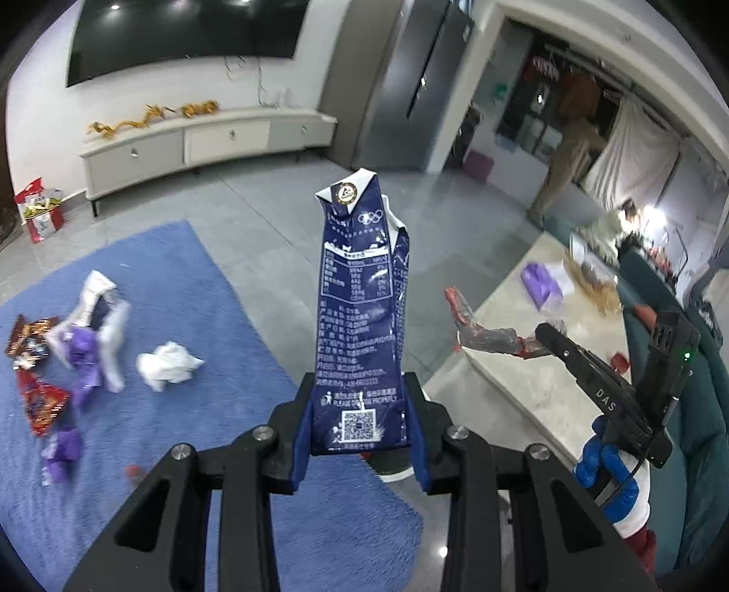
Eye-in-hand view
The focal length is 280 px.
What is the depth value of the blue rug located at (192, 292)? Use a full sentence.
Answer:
From where the picture was taken, the blue rug located at (192, 292) is about 12.9 in away.
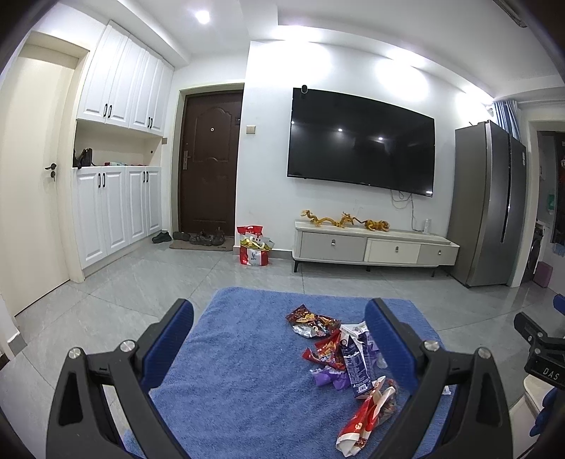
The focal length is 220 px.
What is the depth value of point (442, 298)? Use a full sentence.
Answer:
From where the picture was taken, point (442, 298) is about 56.8 in away.
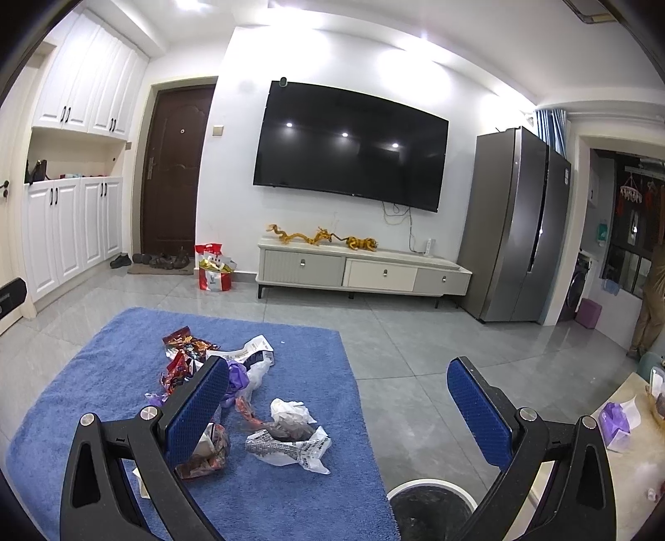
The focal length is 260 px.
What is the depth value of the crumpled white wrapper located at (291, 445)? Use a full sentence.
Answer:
From where the picture was taken, the crumpled white wrapper located at (291, 445) is about 9.9 in away.
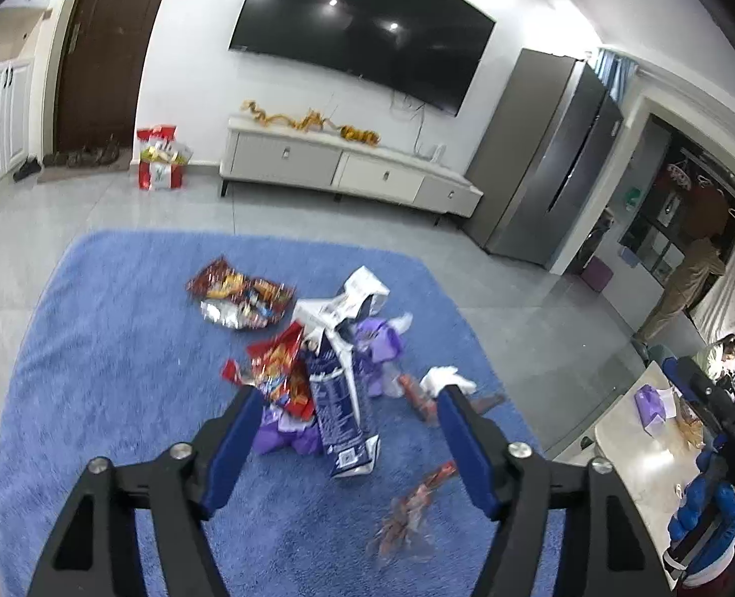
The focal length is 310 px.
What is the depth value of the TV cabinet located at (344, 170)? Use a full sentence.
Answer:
From where the picture was taken, the TV cabinet located at (344, 170) is about 66.4 in away.
